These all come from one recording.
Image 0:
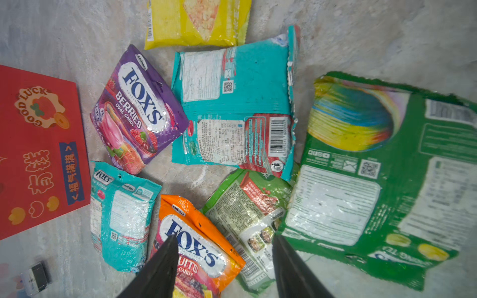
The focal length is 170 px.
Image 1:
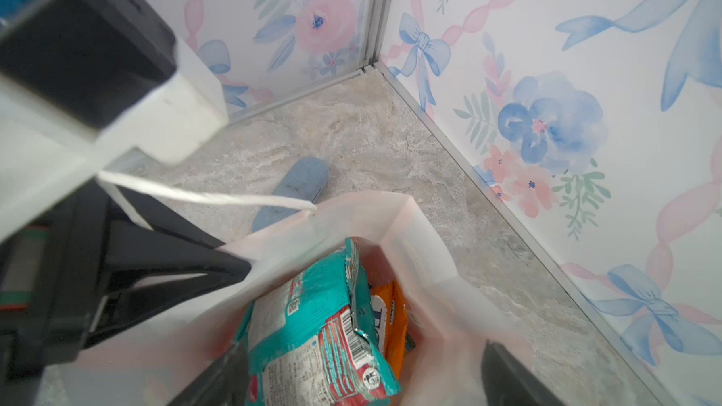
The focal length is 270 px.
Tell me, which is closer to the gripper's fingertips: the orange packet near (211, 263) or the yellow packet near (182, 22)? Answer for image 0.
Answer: the orange packet
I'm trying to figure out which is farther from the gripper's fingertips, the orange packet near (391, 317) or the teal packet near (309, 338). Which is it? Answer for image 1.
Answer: the orange packet
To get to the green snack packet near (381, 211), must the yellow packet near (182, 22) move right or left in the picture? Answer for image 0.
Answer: right
